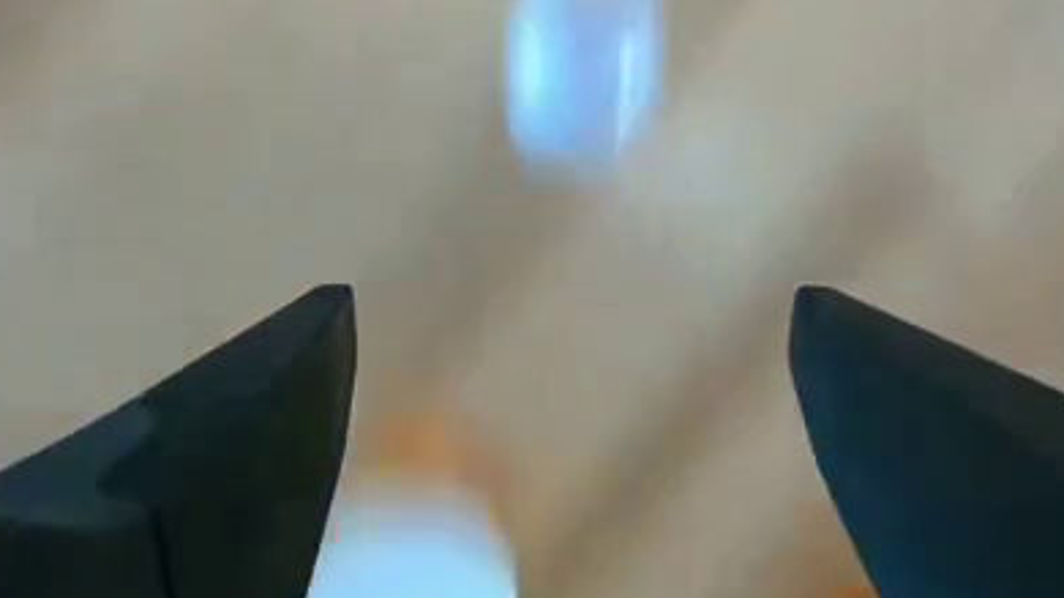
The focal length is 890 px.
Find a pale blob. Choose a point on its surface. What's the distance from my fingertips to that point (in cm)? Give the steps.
Where the fingertips would meet: at (578, 324), depth ~ 11.0 cm
Pale blob: at (577, 83), depth ~ 23.7 cm
Forward = object depth - fingertip depth = 23.7 - 11.0 = 12.7 cm
Right of the fingertips ~ 1.2 cm
Down from the fingertips ~ -4.2 cm
Total distance = sqrt(forward**2 + right**2 + down**2) = sqrt(12.7**2 + 1.2**2 + (-4.2)**2) = 13.4 cm
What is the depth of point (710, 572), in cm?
23.7
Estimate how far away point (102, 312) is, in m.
0.236
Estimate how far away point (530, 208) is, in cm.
23.7
